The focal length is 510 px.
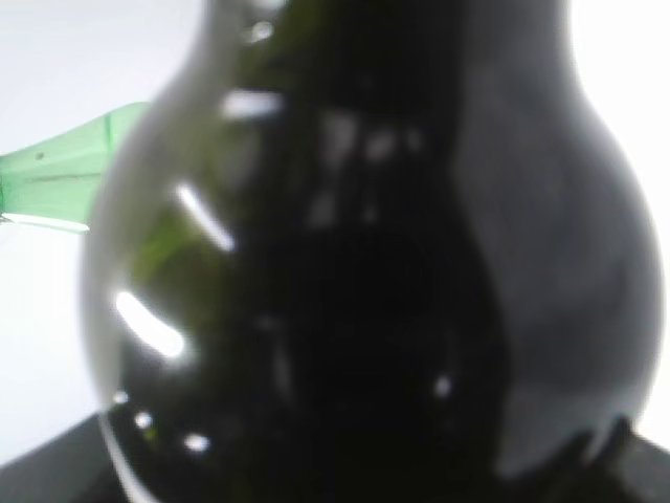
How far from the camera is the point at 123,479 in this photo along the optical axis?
0.070 meters

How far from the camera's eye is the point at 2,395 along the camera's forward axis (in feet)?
1.147

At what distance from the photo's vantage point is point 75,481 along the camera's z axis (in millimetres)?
65

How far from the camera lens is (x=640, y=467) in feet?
0.223

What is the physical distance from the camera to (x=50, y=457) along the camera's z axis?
2.84 inches

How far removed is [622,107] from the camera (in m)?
0.193

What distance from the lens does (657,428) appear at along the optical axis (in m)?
0.190

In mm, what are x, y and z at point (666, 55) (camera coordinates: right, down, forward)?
(109, -59, 170)

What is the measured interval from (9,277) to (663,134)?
36.9cm

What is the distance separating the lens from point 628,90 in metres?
0.189

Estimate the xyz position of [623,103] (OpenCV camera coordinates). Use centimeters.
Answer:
(10.7, -4.8, 19.2)

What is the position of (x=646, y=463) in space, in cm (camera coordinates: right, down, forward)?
(4.2, 3.1, 6.9)

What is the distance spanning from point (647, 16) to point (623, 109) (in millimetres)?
32

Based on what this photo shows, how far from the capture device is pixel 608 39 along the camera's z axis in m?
0.196
